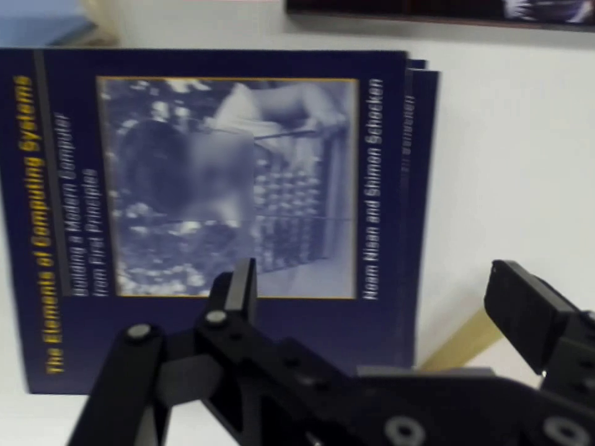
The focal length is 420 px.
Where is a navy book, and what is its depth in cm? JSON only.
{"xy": [194, 160], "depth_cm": 23.3}
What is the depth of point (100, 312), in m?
0.252
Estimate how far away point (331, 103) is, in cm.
22.7
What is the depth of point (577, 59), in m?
0.274
